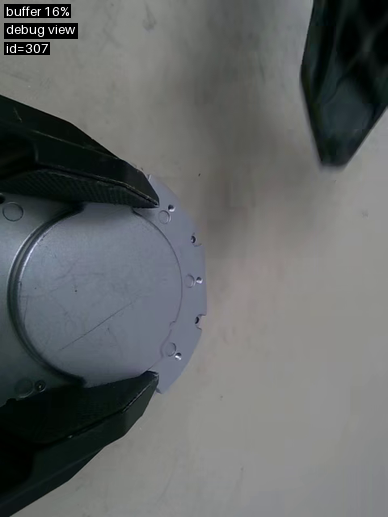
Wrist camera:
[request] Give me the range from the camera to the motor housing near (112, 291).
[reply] 9.3 cm.
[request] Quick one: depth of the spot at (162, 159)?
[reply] Somewhere near 14.6 cm.
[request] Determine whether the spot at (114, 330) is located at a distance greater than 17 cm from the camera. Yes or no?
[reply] no
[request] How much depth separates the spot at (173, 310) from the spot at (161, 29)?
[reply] It's 3.8 cm deeper.
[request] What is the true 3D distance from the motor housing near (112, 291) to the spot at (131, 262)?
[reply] approx 1.1 cm
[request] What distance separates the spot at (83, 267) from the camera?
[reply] Somewhere near 8.8 cm.
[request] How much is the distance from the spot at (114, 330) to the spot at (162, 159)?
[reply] That's roughly 8.5 cm.
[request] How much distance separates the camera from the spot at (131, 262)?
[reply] It's roughly 9.8 cm from the lens.
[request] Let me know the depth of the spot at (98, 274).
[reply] 9.1 cm.
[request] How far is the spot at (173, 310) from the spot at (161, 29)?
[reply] Just about 13.0 cm.
